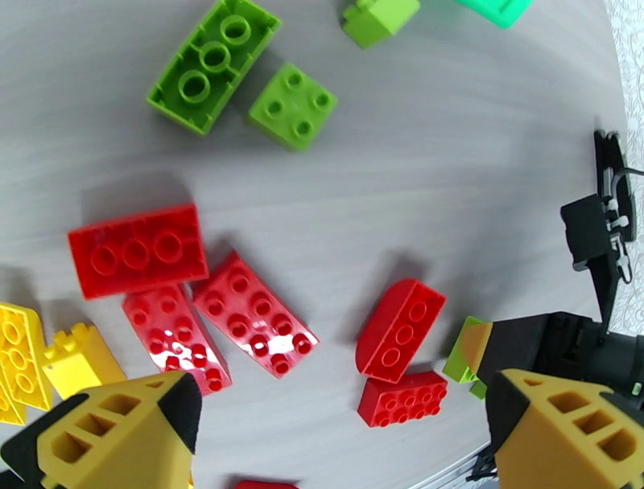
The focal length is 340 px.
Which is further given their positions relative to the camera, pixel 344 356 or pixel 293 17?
pixel 344 356

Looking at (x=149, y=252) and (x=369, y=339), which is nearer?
(x=149, y=252)

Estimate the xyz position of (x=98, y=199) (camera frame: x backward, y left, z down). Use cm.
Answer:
(-13.0, 11.1, -1.9)

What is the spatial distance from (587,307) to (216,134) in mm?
517

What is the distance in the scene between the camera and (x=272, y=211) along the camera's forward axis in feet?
0.554

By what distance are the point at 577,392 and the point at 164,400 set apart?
11.0cm

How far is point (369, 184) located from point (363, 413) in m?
0.155

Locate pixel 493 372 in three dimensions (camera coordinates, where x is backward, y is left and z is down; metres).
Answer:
(-0.175, -0.097, 0.081)

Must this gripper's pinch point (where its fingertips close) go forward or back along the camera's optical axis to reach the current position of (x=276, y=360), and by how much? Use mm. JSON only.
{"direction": "forward", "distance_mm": 72}

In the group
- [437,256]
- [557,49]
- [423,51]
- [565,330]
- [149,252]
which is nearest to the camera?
[149,252]

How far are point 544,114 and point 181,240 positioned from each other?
315 millimetres

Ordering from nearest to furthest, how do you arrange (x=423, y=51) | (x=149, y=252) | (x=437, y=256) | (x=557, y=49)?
(x=149, y=252) < (x=423, y=51) < (x=437, y=256) < (x=557, y=49)

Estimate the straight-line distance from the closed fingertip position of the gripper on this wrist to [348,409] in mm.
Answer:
145

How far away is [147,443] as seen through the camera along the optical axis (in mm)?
60

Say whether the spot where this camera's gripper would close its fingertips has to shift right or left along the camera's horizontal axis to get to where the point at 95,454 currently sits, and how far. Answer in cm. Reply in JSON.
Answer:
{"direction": "left", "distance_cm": 4.9}

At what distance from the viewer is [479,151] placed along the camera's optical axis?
222mm

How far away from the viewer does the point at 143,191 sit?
5.49 inches

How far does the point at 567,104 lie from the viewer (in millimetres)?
275

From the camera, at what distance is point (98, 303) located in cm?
13.7

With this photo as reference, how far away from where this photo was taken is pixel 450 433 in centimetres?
28.1

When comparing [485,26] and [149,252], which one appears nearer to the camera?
[149,252]

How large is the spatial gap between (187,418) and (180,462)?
0.015m

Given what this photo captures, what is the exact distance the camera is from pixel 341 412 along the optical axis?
0.701 feet

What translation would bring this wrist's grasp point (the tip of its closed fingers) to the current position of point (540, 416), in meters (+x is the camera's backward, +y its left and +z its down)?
(0.030, -0.048, -0.005)

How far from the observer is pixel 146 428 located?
0.061 meters

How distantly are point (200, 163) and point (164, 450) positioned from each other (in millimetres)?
125

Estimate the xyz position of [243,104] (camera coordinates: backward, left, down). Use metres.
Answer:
(-0.152, 0.043, -0.065)
